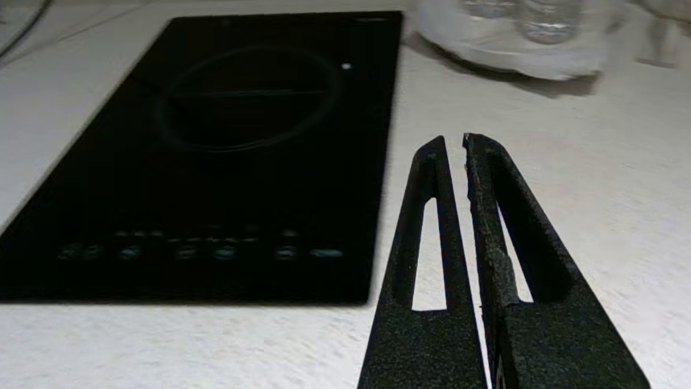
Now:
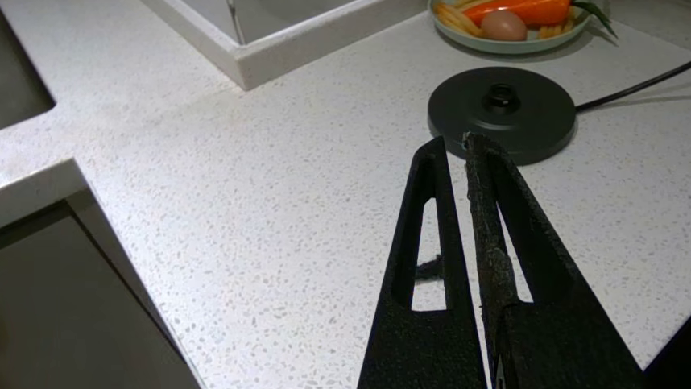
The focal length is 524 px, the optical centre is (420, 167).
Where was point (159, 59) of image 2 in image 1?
out of view
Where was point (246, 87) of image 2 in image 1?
out of view
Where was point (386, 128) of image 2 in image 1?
[48, 120]
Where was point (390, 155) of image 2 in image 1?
[51, 140]
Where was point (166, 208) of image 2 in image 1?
out of view
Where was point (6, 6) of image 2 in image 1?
out of view
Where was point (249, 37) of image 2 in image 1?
out of view
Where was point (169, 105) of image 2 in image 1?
out of view
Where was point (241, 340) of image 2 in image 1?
out of view
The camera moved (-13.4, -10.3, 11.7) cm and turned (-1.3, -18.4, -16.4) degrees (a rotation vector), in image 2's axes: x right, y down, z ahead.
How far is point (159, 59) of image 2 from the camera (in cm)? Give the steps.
Same point in image 1: out of view, so can't triangulate
Depth ≈ 61.8 cm
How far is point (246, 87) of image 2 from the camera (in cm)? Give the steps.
Same point in image 1: out of view, so can't triangulate
Depth ≈ 55.6 cm
